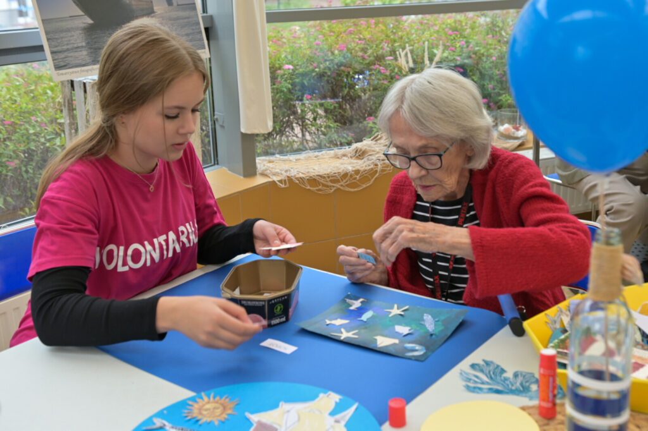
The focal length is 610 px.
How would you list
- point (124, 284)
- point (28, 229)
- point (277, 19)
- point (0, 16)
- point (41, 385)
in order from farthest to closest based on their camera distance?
point (277, 19), point (0, 16), point (28, 229), point (124, 284), point (41, 385)

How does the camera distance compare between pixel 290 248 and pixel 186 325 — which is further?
pixel 290 248

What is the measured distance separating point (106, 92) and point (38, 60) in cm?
127

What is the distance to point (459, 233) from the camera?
1.34 m

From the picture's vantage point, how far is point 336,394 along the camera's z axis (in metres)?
1.10

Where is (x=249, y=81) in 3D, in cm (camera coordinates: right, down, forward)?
(-37, -67, 308)

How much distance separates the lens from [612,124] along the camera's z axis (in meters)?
0.91

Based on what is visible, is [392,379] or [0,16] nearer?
[392,379]

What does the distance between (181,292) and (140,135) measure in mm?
416

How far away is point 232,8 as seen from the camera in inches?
118

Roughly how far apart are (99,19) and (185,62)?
120 cm

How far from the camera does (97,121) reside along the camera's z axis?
5.24ft

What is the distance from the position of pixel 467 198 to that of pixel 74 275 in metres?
1.02

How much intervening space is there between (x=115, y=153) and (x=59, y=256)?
0.36m

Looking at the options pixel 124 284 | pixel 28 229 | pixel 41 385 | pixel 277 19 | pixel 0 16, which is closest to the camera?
pixel 41 385

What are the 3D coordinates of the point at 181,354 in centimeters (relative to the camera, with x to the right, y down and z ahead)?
(-30, 29, 128)

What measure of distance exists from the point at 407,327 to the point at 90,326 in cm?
68

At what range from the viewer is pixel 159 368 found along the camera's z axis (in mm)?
1229

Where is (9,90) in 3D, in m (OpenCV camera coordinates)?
(-1.26, -0.50, 2.45)

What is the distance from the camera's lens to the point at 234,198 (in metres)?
3.03

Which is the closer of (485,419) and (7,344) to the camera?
(485,419)

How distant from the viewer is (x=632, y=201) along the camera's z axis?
2.86 metres

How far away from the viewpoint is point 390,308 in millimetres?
1475
